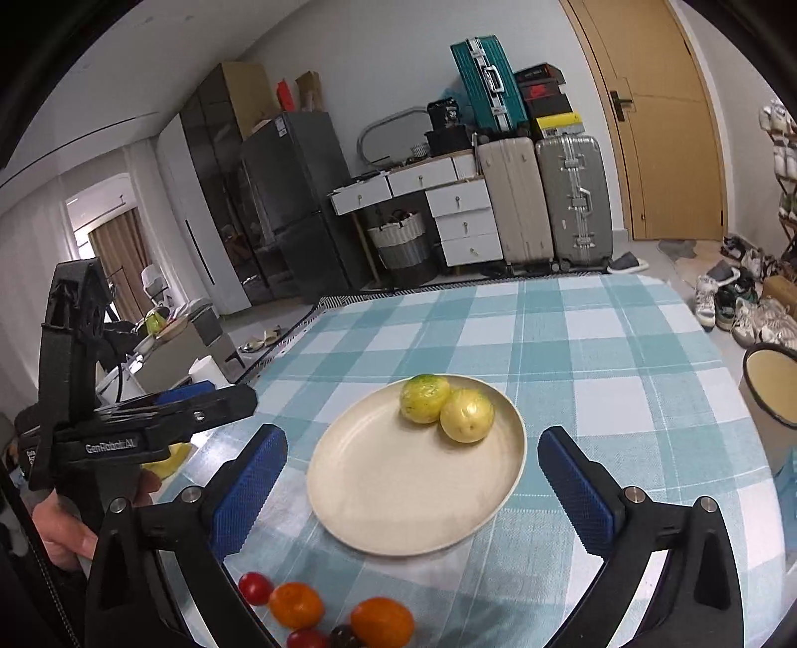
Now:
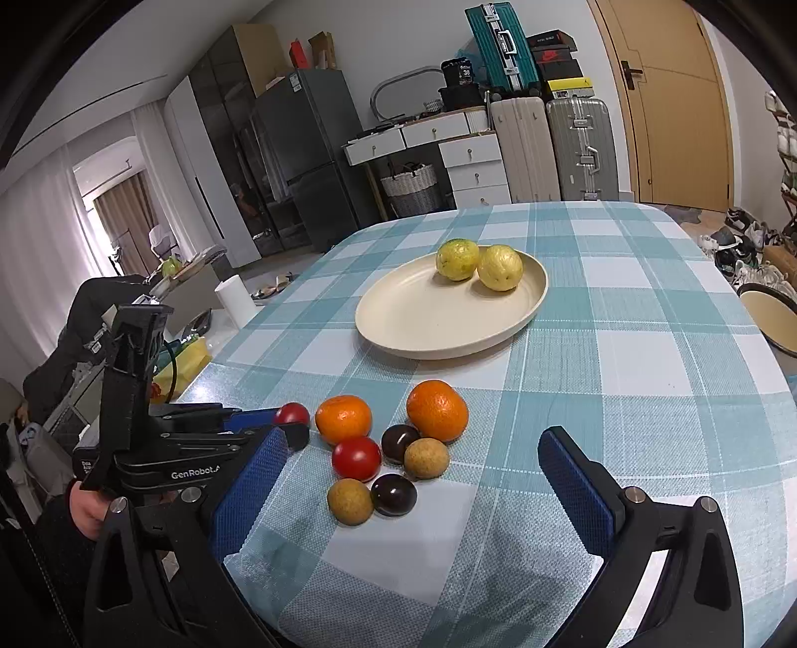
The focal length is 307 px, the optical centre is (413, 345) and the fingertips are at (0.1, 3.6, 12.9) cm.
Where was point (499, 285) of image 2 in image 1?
[464, 437]
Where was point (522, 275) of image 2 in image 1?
[494, 419]
